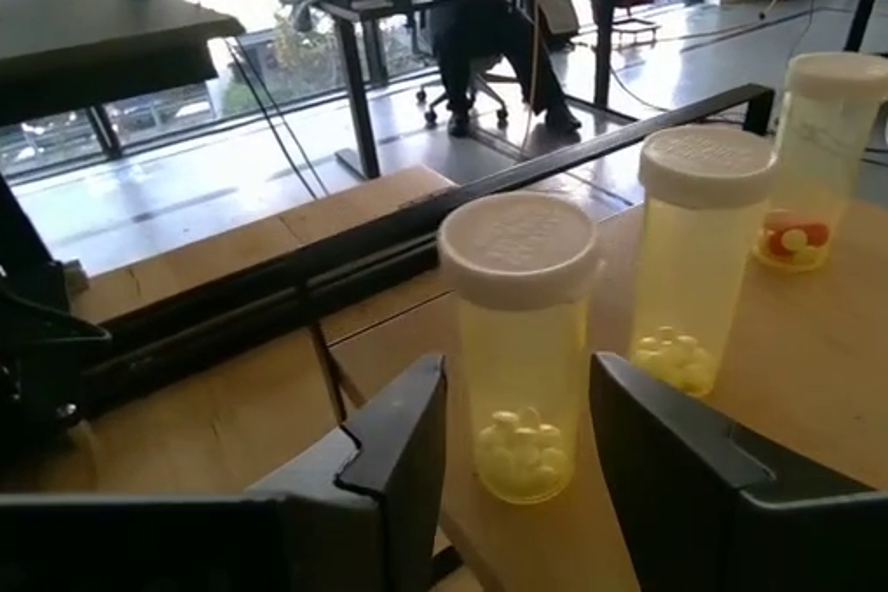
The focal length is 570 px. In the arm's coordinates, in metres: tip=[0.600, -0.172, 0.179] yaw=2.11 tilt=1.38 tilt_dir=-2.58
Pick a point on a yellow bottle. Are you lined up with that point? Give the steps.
Yellow bottle: pixel (519, 236)
Where the gripper would land if lowered vertically: (528, 373)
Gap right in the image ≈ 0.000 m
Gap up in the image ≈ 0.004 m
Image right, in the arm's axes = (cos(yaw), sin(yaw)) = (cos(2.11), sin(2.11)) = (-0.513, 0.858)
Image up, in the arm's axes = (-sin(yaw), cos(yaw)) = (-0.858, -0.513)
Move = gap right × image right + gap up × image up = 0.000 × (-0.513, 0.858) + 0.004 × (-0.858, -0.513) = (-0.003, -0.002) m
Target = tip + move = (0.600, -0.172) + (-0.003, -0.002) = (0.597, -0.174) m
Length of the move = √((-0.003)² + (-0.002)²) = 0.004 m
Lined up (within 0.02 m)? 0.004 < 0.02, so yes
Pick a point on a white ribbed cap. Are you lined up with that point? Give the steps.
White ribbed cap: pixel (829, 75)
Where the gripper would land if lowered vertically: (528, 373)
Gap right in the image ≈ 0.087 m
Gap up in the image ≈ 0.071 m
Image right, in the arm's axes = (cos(yaw), sin(yaw)) = (cos(2.11), sin(2.11)) = (-0.513, 0.858)
Image up, in the arm's axes = (-sin(yaw), cos(yaw)) = (-0.858, -0.513)
Move = gap right × image right + gap up × image up = 0.087 × (-0.513, 0.858) + 0.071 × (-0.858, -0.513) = (-0.106, 0.038) m
Target = tip + move = (0.600, -0.172) + (-0.106, 0.038) = (0.494, -0.134) m
Length of the move = √((-0.106)² + 0.038²) = 0.113 m
Lined up (within 0.02 m)? 0.113 ≥ 0.02, so no
